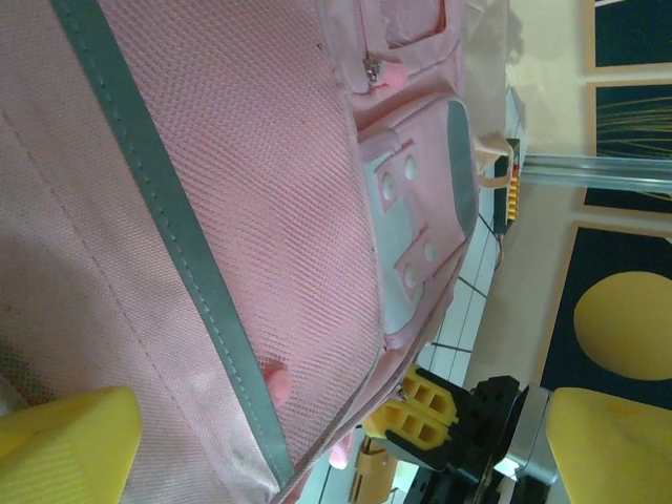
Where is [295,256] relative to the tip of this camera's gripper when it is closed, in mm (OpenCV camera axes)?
(-16, -33, 66)

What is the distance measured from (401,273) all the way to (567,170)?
67.9cm

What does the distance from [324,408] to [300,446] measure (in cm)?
2.0

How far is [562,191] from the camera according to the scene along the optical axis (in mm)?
784

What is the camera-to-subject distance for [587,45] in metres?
0.495

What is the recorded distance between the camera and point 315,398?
7.08 inches

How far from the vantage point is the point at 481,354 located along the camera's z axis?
779 millimetres

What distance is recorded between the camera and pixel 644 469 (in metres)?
0.066

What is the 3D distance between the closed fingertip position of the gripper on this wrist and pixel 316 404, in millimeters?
93

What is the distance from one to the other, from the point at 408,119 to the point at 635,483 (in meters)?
0.212

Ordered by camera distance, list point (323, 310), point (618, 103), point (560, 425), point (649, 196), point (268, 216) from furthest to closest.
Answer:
1. point (649, 196)
2. point (618, 103)
3. point (323, 310)
4. point (268, 216)
5. point (560, 425)

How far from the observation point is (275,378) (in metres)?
0.157

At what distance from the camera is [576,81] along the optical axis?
0.561m

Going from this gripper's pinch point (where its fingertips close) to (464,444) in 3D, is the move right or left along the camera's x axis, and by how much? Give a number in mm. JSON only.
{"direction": "right", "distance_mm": 77}

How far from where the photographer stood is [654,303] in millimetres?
674

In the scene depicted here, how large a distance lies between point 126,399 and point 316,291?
3.68 inches

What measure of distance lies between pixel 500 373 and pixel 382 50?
0.687 metres

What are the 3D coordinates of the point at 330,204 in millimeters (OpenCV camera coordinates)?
(-2, -21, 172)

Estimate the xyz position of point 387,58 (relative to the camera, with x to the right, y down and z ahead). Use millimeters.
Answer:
(29, -107, 225)

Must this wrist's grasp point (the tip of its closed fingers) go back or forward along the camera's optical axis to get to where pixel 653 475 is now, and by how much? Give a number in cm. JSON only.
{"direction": "back", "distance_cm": 2.9}

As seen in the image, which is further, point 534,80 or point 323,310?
point 534,80

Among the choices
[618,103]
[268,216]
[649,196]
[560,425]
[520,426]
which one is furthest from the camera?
[649,196]

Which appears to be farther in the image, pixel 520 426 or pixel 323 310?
pixel 520 426

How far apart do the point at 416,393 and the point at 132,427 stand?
210 mm

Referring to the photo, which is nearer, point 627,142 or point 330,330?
point 330,330

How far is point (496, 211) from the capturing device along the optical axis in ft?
2.195

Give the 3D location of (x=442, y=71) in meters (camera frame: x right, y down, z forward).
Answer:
(0.075, -0.126, 0.284)
